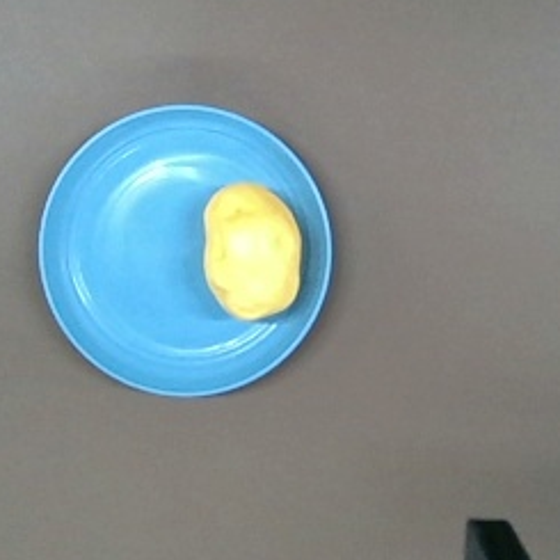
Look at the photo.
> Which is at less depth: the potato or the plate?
potato
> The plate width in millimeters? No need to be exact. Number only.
202
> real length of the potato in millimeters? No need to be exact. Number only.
91
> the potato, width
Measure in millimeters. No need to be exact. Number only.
61
